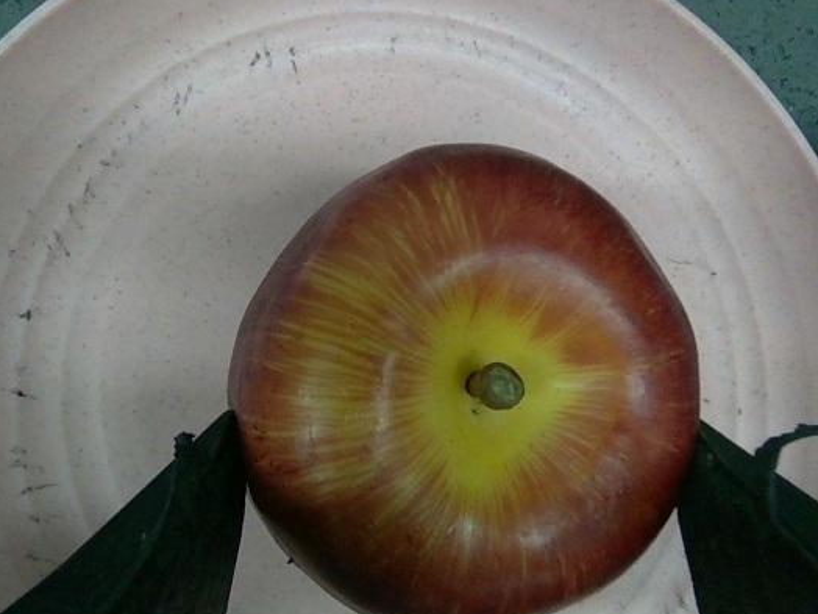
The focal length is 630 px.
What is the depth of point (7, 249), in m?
0.14
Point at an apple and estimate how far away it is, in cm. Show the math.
Position in the image: (465, 381)
Endpoints: (331, 199), (592, 591)
Apparent span = sqrt((592 - 331)^2 + (591 - 199)^2) = 471 px
Real span ≈ 7.0 cm
Distance from the camera = focal length * real span / apparent span = 630 * 7.0 / 471 = 9.4 cm
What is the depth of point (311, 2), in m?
0.15
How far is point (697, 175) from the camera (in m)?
0.17
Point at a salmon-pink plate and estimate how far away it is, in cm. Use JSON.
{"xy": [105, 191], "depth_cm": 14.6}
